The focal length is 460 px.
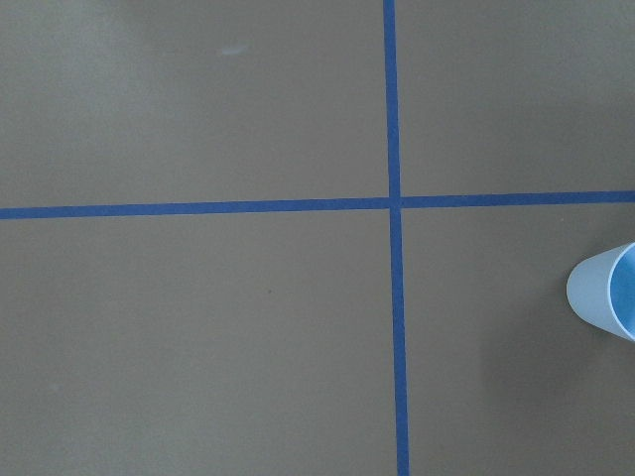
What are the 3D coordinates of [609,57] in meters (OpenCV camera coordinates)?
(0.254, -0.159, 0.398)

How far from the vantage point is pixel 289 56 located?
413 millimetres

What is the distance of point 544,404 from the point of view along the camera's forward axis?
0.388 meters

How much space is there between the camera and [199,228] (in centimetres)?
41.0

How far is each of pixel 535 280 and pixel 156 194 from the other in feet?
1.115

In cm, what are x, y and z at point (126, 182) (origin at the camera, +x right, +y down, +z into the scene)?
(-17.2, -5.1, 41.5)

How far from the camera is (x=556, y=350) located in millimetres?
390

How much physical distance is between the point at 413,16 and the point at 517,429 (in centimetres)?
37.0

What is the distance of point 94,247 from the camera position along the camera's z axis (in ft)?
1.358

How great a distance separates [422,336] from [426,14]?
0.934 ft

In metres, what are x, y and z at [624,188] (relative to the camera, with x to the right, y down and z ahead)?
(0.263, -0.044, 0.393)

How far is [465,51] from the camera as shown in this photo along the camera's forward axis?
1.331ft

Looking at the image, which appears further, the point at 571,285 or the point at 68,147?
the point at 68,147

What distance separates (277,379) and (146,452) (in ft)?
0.436

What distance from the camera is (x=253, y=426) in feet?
1.311

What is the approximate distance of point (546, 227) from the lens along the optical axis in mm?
395

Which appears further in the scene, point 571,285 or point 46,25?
point 46,25

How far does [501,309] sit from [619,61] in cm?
23.9

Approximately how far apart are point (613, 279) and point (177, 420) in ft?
1.296

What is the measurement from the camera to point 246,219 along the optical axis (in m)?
0.408
